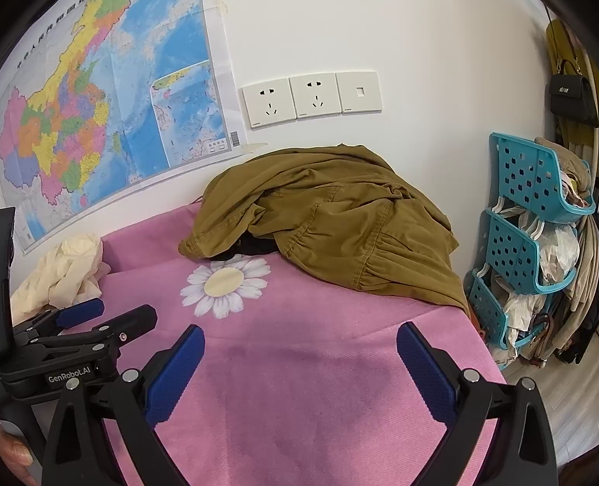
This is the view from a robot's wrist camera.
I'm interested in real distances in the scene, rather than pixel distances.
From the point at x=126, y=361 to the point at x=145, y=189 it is 353 millimeters.
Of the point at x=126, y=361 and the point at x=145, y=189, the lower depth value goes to the point at x=126, y=361.
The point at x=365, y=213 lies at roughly 300 millimeters from the camera.
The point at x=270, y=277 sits 319 millimeters from the camera.
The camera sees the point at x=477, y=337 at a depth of 174 millimeters.
